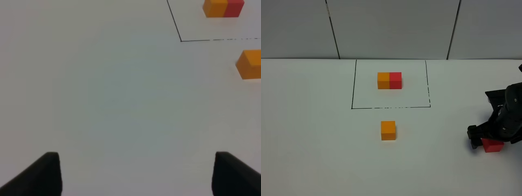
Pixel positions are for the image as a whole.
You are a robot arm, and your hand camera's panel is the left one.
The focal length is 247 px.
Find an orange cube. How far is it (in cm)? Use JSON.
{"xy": [249, 64], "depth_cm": 43.6}
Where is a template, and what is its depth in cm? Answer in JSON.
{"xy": [196, 24], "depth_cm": 55.4}
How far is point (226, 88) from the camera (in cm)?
44.2
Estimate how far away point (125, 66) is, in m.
0.47
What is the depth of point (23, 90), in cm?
43.0
